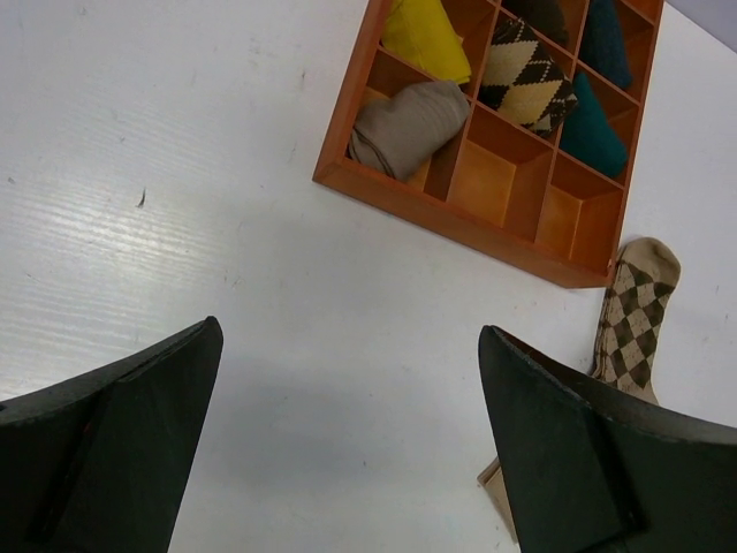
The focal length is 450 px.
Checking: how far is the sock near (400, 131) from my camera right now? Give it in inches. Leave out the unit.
12.1
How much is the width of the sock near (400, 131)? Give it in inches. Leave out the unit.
2.0
